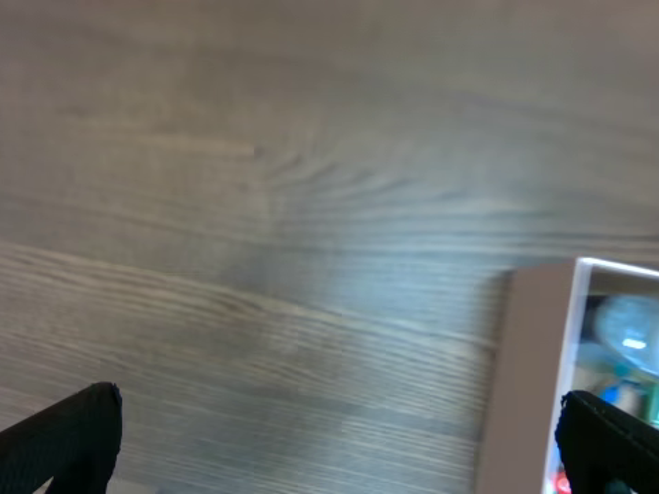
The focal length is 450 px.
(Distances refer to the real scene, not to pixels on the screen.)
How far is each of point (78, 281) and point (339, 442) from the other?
0.245 m

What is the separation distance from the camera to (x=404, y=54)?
0.391m

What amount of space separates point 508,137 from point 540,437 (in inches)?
9.57

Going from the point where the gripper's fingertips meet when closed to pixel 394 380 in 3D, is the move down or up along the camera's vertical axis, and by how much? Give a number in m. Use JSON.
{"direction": "down", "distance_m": 0.074}

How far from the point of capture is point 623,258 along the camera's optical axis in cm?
37.0

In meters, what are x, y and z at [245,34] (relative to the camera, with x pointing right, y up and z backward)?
(-0.074, 0.186, -0.391)

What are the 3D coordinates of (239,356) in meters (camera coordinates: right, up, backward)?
(-0.072, -0.087, -0.358)

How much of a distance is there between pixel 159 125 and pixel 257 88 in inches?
3.47

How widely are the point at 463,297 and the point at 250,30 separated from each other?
294mm

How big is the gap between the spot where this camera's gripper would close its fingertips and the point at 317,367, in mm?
270

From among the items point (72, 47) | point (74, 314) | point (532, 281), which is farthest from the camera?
point (72, 47)

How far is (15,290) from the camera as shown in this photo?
1.188 feet

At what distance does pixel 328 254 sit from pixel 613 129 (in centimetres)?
27.5

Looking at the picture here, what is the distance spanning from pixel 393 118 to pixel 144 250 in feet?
0.772

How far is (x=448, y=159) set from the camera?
38.0cm

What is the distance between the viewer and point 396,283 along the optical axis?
366 mm

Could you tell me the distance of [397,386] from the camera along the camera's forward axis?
1.169 ft

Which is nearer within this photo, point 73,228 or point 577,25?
point 73,228

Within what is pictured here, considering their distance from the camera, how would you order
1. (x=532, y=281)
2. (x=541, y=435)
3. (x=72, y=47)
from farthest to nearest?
(x=72, y=47) → (x=532, y=281) → (x=541, y=435)

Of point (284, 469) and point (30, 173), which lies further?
point (30, 173)

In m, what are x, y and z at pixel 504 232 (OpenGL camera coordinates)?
(0.148, 0.012, -0.372)

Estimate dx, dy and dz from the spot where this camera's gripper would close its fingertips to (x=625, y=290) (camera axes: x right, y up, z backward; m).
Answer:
(0.191, 0.006, -0.187)

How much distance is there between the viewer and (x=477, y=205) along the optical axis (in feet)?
1.231

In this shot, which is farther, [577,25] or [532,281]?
[577,25]

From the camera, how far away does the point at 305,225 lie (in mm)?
372

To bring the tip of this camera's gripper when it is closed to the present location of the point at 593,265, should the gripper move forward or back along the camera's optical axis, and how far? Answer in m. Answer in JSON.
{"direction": "forward", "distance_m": 0.177}

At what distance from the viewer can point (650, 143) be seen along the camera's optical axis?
38.2 centimetres
